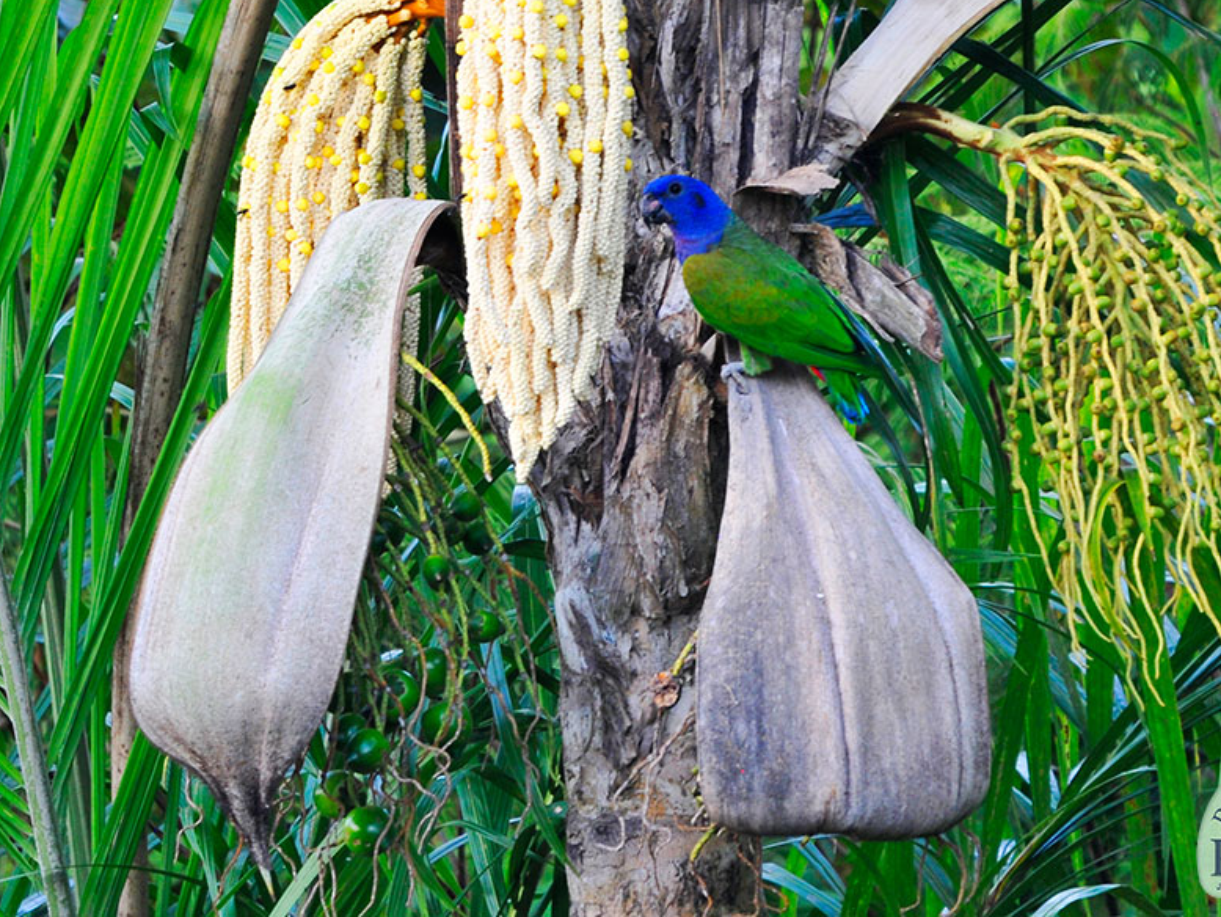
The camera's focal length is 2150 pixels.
1. Tell me if the blue-headed parrot would slide into a 20 centimeters opening without touching the sides. Write 1 for yes and 0 for no.
1
2. Determine the physical width of the dry brown leaf seen at [275, 525]. Tell me briefly.
Around 14 centimeters across.
3. Estimate the distance that separates the hanging seed cluster seen at [542, 143] and the dry brown leaf seen at [275, 525]. Tell me briefly.
Around 32 centimeters.
4. Where along the depth axis is the blue-headed parrot, counting from the camera? Tell me briefly.
Looks like 154 centimeters.
5. What is the depth value of the dry brown leaf seen at [275, 525]? Tell me briefly.
About 146 centimeters.
